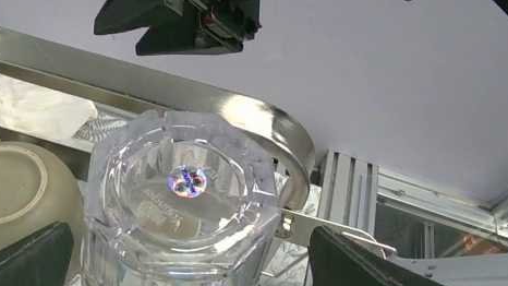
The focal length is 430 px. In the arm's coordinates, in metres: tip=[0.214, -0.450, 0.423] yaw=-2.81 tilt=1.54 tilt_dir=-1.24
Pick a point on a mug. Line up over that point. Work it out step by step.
Mug: at (4, 190)
Going straight down, the gripper lands at: (185, 232)
Offset right in the picture ≈ -0.072 m
Offset up in the picture ≈ 0.025 m
Picture right, in the arm's axes = (cos(yaw), sin(yaw)) = (cos(-2.81), sin(-2.81)) = (-0.946, -0.326)
Picture up, in the arm's axes = (-sin(yaw), cos(yaw)) = (0.326, -0.946)
Move = offset right × picture right + offset up × picture up = -0.072 × (-0.946, -0.326) + 0.025 × (0.326, -0.946) = (0.076, 0.000) m
Goal = tip + move = (0.214, -0.450) + (0.076, 0.000) = (0.290, -0.450) m
Distance to move = √(0.076² + 0.000²) = 0.076 m
Lined up to begin with (within 0.02 m)? 0.076 ≥ 0.02, so no
